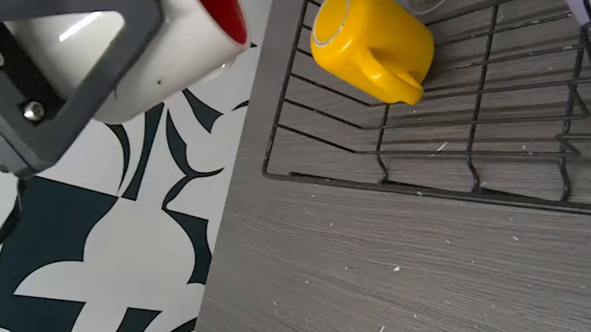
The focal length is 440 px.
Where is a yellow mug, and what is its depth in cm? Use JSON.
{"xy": [369, 39], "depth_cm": 36.6}
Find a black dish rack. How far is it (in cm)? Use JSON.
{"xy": [563, 115], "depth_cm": 31.5}
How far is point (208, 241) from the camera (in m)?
0.779
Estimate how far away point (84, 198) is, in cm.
65.8
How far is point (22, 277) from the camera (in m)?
0.617
